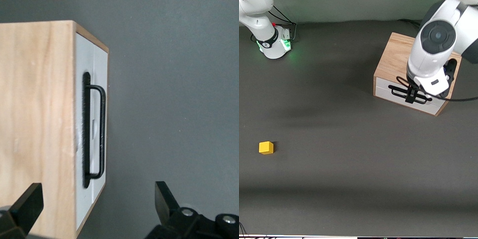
**Is the handle @ 102,132 less than 34 cm away from the gripper tips or not? Yes or no?**
Yes.

